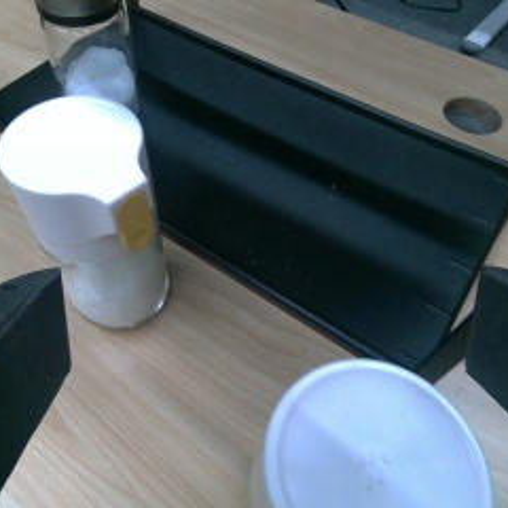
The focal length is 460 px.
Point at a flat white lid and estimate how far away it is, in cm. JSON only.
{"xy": [371, 439], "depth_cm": 12.5}
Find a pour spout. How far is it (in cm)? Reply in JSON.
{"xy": [136, 223], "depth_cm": 18.7}
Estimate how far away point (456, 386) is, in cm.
26.3
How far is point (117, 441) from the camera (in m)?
0.25
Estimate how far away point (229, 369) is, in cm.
26.9
